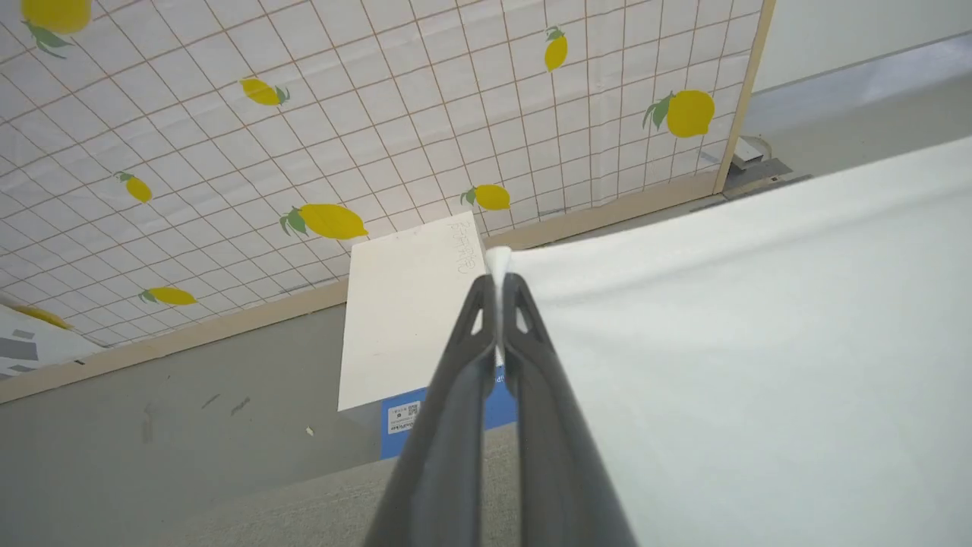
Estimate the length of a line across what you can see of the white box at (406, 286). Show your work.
True size ≈ 32.5 cm
Edges: (348, 409), (438, 220)
Size in pixels = √((438 - 348)² + (409 - 220)²) = 209 px
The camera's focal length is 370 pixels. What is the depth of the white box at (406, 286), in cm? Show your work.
Depth = focal length · true size / size in pixels = 370 · 32.5 / 209 = 57.5 cm
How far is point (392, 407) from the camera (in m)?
0.461
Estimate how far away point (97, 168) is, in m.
0.471
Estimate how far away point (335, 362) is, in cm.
69.8
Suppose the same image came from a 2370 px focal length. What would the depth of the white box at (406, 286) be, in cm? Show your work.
Depth = focal length · true size / size in pixels = 2370 · 32.5 / 209 = 368.5 cm
